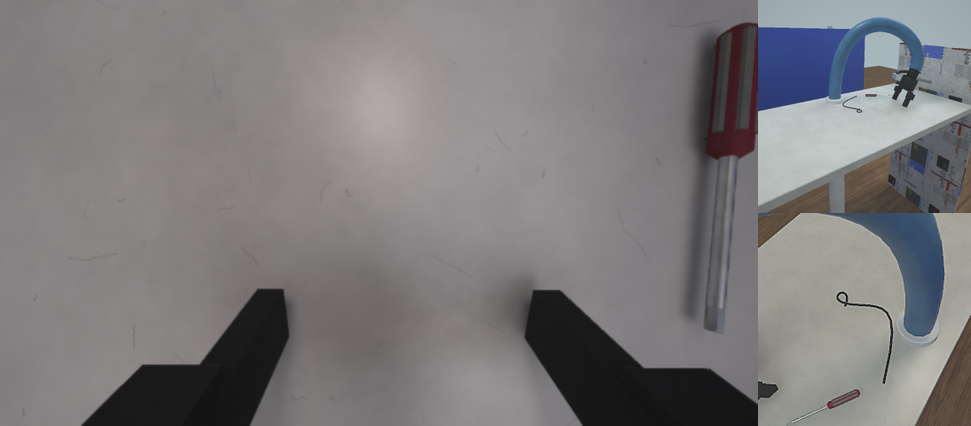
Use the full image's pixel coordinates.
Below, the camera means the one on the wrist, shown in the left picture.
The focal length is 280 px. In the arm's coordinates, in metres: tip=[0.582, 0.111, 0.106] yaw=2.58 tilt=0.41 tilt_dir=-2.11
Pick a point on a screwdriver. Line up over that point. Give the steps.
Screwdriver: pixel (729, 146)
Where the gripper would land: (405, 309)
Offset right in the image: about 0.134 m
Offset up in the image: about 0.070 m
Image right, in the arm's axes = (cos(yaw), sin(yaw)) = (cos(2.58), sin(2.58)) = (-0.846, 0.533)
Image up, in the arm's axes = (-sin(yaw), cos(yaw)) = (-0.533, -0.846)
Move = offset right * image right + offset up * image up = 0.134 * (-0.846, 0.533) + 0.070 * (-0.533, -0.846) = (-0.151, 0.012) m
Target = tip + move = (0.582, 0.111) + (-0.151, 0.012) = (0.431, 0.123) m
Distance to move = sqrt((-0.151)^2 + 0.012^2) = 0.151 m
Lined up before moving (within 0.02 m)? 0.151 >= 0.02, so no
